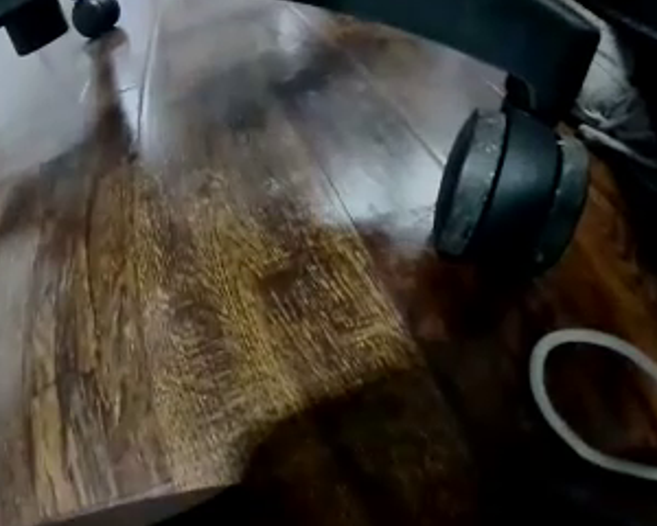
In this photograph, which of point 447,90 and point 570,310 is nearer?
point 570,310

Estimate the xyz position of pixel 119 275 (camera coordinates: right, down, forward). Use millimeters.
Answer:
(-95, 3, 143)

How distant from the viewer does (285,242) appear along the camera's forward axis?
0.487 feet

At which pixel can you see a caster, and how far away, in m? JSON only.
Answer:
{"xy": [509, 187], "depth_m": 0.097}

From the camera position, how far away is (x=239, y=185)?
170 millimetres

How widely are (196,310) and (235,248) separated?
0.106 ft

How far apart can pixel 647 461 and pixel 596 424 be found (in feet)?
0.105

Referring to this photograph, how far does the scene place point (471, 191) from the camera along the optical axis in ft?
0.332

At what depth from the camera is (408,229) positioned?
0.498 feet

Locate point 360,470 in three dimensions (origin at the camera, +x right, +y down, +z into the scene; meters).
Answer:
(0.009, 0.067, 0.093)

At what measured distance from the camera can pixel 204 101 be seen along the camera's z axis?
218 millimetres

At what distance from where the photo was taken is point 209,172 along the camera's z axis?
177 mm

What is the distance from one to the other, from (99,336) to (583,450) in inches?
7.85

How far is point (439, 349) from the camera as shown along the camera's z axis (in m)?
0.118

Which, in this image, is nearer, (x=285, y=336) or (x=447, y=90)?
(x=285, y=336)

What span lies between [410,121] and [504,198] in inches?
4.92

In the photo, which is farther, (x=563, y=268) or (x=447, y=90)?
(x=447, y=90)

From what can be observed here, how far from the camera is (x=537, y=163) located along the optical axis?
95 millimetres
